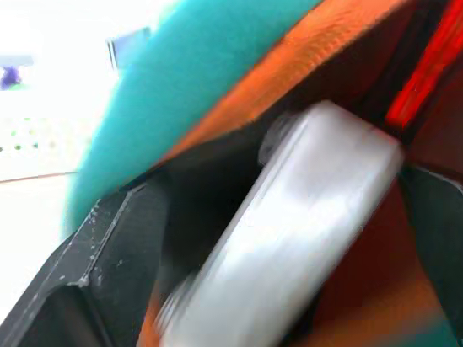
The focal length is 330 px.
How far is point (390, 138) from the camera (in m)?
0.089
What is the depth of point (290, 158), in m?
0.086
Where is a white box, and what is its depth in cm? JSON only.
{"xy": [304, 226], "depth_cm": 8.6}
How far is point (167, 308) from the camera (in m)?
0.088
